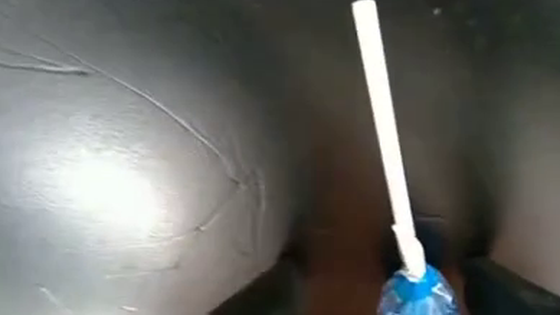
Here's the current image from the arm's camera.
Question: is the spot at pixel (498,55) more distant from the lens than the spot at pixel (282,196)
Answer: no

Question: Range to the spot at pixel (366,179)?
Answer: ~8.4 centimeters

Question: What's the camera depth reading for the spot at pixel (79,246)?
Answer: ~10.5 centimeters

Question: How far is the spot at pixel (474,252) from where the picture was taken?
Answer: ~9.3 centimeters

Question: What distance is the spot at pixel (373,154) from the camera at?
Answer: ~8.0 centimeters

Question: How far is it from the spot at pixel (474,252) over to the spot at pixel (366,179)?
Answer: ~3.1 centimeters

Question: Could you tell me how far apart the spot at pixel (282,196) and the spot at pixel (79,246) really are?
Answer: ~4.8 centimeters

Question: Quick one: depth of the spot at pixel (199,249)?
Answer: ~10.1 centimeters

